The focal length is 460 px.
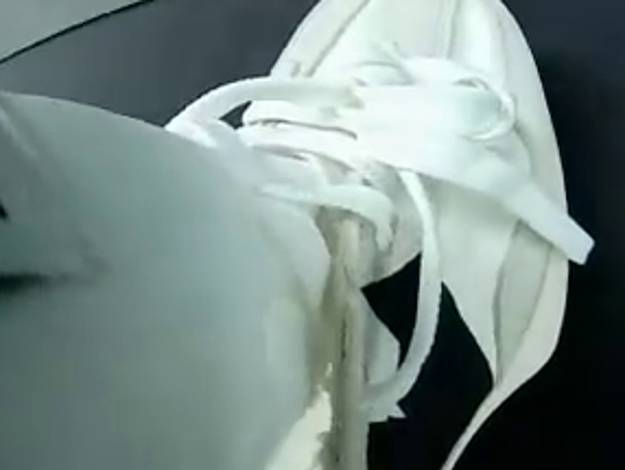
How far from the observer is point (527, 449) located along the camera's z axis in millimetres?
160

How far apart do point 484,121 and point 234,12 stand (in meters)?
0.218

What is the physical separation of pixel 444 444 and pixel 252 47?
24.0 centimetres

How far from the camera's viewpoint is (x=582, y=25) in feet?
0.584

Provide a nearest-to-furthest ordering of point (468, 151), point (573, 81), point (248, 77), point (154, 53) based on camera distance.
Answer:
1. point (468, 151)
2. point (573, 81)
3. point (248, 77)
4. point (154, 53)

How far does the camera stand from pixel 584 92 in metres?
0.174

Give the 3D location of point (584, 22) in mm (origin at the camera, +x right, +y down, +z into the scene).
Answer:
(126, -109, 178)

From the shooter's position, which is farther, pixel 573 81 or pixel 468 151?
pixel 573 81

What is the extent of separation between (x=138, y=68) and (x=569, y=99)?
0.283 metres

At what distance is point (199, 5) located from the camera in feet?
0.962

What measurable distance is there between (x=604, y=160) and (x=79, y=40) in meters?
0.426

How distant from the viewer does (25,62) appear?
42.7cm

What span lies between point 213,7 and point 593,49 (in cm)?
23.6

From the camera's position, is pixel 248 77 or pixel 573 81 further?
pixel 248 77

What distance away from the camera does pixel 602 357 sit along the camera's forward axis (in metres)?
0.154

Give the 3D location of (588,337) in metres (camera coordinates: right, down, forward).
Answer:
(0.112, 0.038, 0.158)

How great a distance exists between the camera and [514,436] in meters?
0.164

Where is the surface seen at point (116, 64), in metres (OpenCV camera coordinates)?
(-0.156, -0.140, 0.327)

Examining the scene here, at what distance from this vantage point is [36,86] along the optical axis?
397 millimetres

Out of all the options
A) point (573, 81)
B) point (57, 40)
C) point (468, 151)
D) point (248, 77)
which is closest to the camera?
point (468, 151)

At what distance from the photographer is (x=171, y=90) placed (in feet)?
0.944

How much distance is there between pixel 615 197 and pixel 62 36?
1.588 ft
